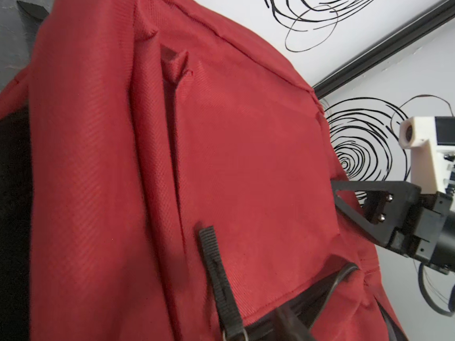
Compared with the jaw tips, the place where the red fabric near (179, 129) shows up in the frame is higher.
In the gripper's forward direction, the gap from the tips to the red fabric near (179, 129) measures 2.4 in.
